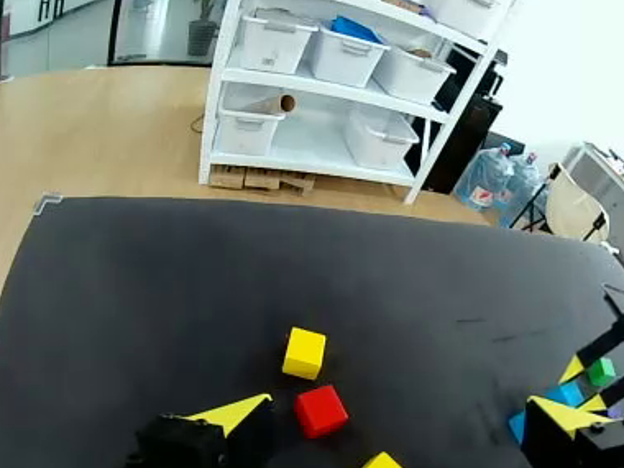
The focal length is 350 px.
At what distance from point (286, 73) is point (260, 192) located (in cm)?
60.3

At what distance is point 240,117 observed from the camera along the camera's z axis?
1.450m

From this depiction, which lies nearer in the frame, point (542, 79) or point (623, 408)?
point (623, 408)

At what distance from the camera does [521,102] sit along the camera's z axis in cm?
217.2

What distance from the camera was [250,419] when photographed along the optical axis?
0.090m

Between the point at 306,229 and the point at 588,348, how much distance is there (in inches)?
13.91

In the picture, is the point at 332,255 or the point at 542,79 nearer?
the point at 332,255

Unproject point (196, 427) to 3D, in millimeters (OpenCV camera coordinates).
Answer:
(-32, 46, 74)

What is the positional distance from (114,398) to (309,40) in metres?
1.509

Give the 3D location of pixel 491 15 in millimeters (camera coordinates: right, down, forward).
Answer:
(702, -1004, 1155)

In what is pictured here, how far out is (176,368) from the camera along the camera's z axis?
26.1 centimetres

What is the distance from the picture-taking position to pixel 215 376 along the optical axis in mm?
265

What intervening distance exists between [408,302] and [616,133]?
3508mm

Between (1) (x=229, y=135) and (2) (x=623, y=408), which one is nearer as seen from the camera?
(2) (x=623, y=408)

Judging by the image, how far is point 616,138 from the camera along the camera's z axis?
7.566 ft

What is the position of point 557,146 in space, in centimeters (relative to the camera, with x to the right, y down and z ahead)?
(208.6, -85.1, 242.1)

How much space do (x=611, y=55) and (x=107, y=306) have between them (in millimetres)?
3389

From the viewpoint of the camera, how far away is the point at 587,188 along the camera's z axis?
2597 mm

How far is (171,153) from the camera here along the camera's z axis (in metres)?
1.779

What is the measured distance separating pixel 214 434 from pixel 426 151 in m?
1.892

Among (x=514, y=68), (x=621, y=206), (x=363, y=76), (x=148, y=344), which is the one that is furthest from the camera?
(x=621, y=206)

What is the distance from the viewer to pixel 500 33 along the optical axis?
122.3 centimetres

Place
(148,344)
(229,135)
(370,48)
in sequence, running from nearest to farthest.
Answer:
(148,344)
(370,48)
(229,135)
